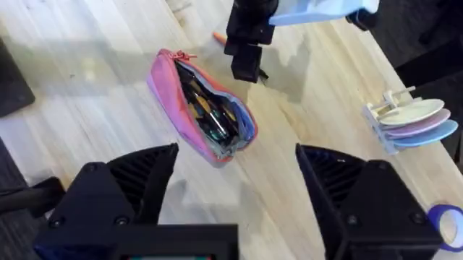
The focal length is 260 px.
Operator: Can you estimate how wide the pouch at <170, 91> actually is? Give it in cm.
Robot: It measures about 10.4 centimeters.
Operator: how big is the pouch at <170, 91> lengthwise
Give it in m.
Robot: 0.218 meters end to end.
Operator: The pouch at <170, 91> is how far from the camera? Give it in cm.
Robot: Looks like 42.6 centimeters.
